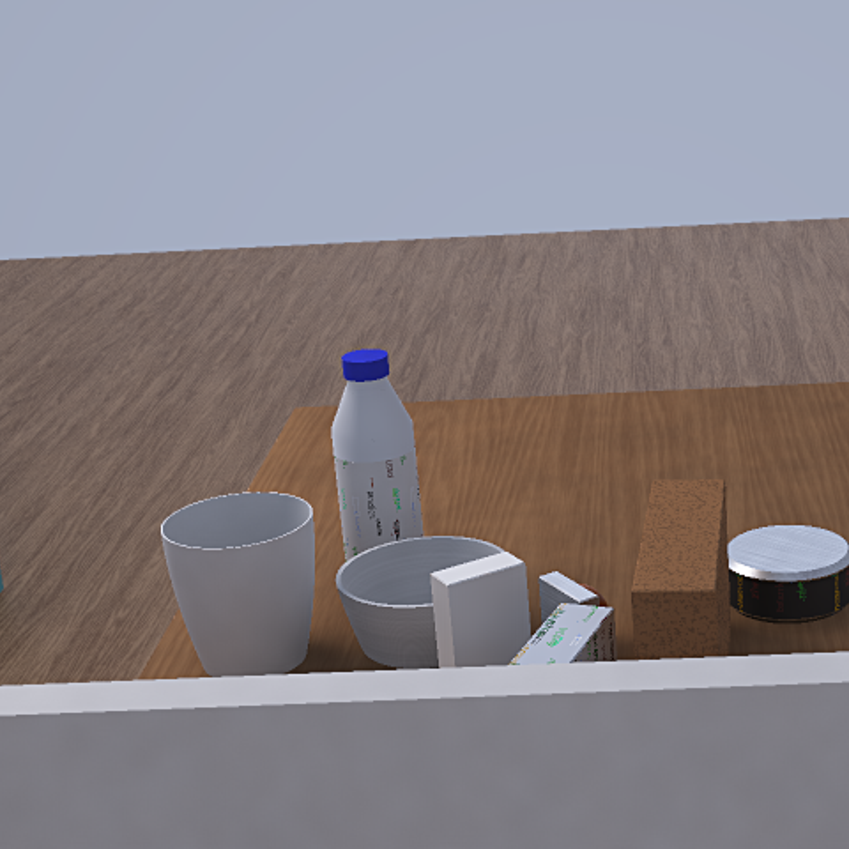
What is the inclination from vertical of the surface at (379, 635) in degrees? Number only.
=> 15
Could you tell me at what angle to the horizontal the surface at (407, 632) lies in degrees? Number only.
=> 76
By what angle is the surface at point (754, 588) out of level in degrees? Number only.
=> 89
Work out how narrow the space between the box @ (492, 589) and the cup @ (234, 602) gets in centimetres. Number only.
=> 9
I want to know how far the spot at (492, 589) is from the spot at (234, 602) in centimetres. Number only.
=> 16
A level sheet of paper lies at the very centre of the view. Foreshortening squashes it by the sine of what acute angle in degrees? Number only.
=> 19
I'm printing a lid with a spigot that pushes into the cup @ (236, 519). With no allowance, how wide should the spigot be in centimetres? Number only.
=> 9
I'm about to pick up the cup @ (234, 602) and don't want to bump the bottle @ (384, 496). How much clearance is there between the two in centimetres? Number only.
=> 6
